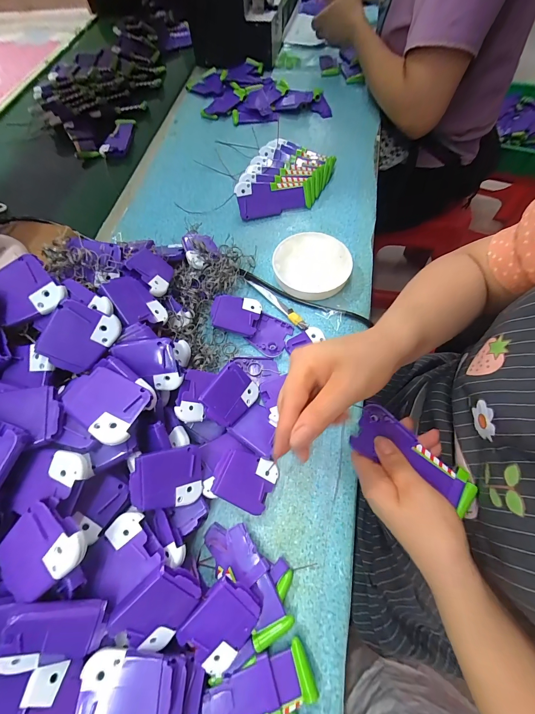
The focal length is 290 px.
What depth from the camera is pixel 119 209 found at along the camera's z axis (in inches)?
19.05

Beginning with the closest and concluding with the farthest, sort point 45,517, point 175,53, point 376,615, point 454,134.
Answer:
point 45,517 < point 376,615 < point 454,134 < point 175,53

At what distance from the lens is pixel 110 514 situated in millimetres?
242

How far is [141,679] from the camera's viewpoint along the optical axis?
20.6 centimetres

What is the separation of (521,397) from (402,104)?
0.556 m

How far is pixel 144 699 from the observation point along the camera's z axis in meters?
0.203

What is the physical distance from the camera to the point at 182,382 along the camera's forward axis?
29.0 cm

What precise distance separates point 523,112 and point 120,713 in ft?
5.059

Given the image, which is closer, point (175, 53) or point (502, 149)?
point (175, 53)

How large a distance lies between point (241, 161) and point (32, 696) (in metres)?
0.685

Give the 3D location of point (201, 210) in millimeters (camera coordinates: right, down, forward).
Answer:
(-110, -246, 480)

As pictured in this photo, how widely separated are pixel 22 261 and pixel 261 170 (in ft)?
1.195

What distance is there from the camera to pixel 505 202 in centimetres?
133.4

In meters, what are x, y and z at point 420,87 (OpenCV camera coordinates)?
(0.255, -0.450, 0.478)

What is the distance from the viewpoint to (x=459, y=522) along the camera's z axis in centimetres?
21.6

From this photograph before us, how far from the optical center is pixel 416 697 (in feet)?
1.699

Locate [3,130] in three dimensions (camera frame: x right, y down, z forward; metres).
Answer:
(-0.570, -0.488, 0.619)

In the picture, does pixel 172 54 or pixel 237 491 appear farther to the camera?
pixel 172 54

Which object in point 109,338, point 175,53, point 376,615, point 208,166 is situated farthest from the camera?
point 175,53

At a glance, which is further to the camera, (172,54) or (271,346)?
(172,54)

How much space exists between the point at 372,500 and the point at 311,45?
3.308ft

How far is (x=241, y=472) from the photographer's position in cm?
28.8

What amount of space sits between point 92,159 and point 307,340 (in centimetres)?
57.8
